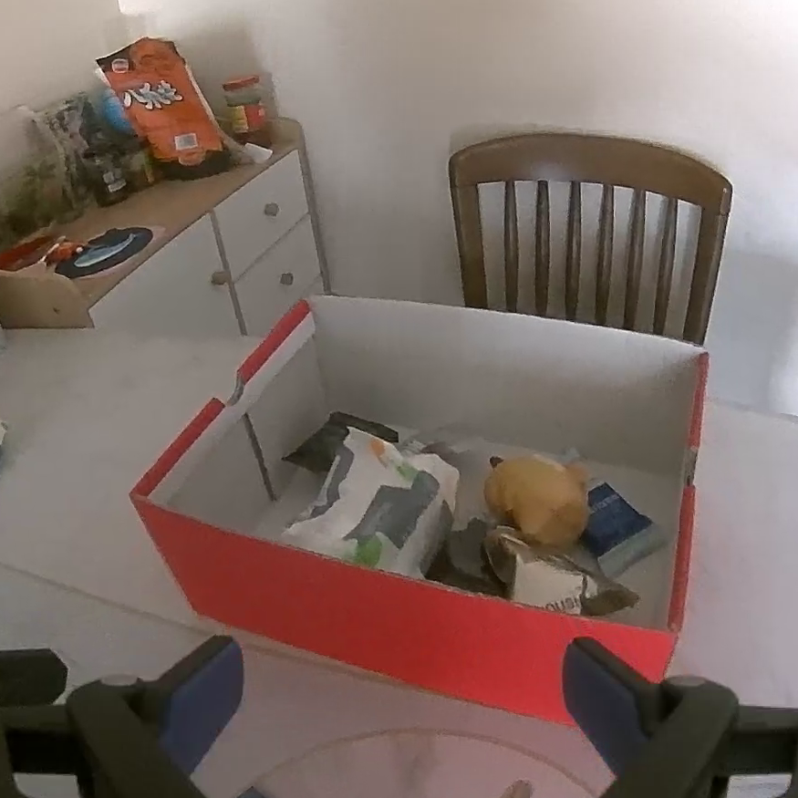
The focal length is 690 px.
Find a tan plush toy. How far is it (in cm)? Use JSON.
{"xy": [539, 494], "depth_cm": 36.7}
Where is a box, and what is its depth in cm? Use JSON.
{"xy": [519, 383], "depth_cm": 42.3}
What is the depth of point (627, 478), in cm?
42.9
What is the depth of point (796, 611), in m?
0.346
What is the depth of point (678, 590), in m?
0.251
